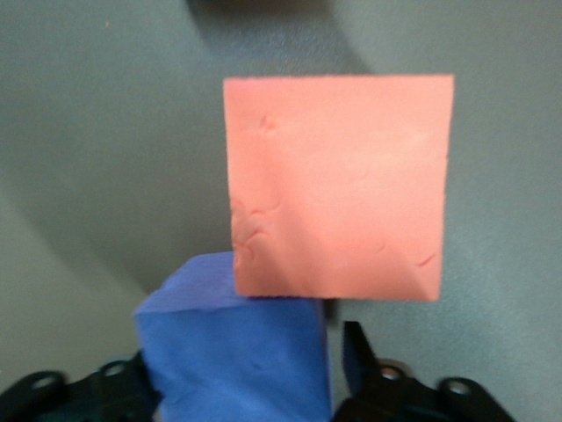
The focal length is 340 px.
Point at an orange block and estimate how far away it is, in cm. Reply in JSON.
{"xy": [338, 157], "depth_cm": 9.1}
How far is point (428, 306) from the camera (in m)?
0.161
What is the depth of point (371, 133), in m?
0.089
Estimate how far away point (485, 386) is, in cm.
16.8
